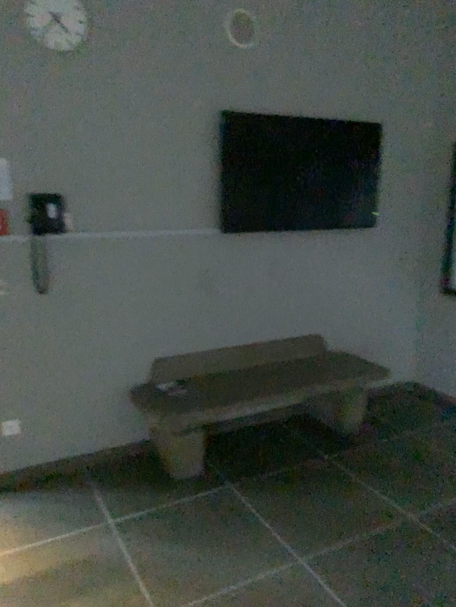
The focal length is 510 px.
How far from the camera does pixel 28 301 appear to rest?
282 centimetres

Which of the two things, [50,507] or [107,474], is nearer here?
[50,507]

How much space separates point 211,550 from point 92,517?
665mm

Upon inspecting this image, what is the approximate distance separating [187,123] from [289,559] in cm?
242

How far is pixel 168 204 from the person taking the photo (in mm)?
3102

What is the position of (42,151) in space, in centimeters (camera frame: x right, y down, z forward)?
(-98, -77, 272)

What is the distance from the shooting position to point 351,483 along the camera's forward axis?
295cm

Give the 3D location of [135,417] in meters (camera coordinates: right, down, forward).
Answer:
(-0.58, 0.77, 3.25)

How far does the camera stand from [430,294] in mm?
4211

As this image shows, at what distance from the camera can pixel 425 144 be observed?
12.9 feet

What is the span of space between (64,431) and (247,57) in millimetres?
2539

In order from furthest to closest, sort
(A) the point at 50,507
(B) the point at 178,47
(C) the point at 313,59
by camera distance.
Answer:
(C) the point at 313,59
(B) the point at 178,47
(A) the point at 50,507

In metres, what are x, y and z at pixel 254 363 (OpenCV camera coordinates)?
(0.19, 0.45, 3.51)

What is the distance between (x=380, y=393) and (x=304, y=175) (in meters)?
1.92

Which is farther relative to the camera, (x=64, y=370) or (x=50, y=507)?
(x=64, y=370)

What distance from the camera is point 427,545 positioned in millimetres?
2430

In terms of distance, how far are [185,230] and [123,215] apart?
40cm

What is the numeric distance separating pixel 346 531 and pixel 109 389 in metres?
1.57

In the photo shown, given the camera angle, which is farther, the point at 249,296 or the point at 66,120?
the point at 249,296

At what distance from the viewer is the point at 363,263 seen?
3.88m

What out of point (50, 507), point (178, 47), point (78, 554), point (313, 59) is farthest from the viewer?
point (313, 59)

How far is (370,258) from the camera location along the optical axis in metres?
3.90

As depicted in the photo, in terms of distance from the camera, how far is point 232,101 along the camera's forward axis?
10.4 ft
